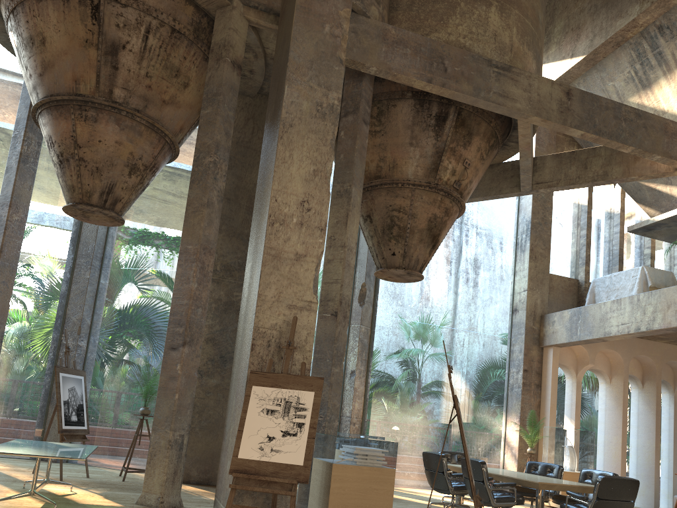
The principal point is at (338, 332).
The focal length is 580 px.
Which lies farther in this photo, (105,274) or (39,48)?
(105,274)

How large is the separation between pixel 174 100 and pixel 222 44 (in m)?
1.04

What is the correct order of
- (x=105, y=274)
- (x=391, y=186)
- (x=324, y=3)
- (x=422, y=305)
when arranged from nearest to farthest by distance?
1. (x=324, y=3)
2. (x=391, y=186)
3. (x=105, y=274)
4. (x=422, y=305)

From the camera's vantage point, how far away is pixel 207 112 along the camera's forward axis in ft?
24.2

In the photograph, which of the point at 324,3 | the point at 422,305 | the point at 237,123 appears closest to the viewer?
the point at 324,3

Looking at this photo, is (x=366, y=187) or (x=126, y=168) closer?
(x=126, y=168)

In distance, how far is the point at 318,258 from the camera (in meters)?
6.00

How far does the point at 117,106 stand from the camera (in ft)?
24.7

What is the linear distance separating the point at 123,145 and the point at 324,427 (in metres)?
4.59

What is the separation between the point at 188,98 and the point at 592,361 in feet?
32.6

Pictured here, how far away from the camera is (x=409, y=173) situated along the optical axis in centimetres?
886

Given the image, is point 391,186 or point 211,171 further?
point 391,186

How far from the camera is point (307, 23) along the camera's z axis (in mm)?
6239

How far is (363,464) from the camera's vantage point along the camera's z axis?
29.7m

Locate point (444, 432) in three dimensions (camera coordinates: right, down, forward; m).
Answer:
(8.83, 8.34, 48.34)

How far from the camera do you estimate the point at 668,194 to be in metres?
12.6

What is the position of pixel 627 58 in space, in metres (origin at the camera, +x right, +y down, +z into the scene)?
(5.92, -5.61, 11.89)

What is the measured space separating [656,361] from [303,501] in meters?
10.2

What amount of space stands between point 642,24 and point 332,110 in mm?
8576

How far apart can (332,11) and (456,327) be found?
48.1 meters

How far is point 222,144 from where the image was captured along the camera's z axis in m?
7.35

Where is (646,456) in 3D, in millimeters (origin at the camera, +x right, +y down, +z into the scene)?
(7132, 2854, 13436)

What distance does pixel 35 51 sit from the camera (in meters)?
7.47
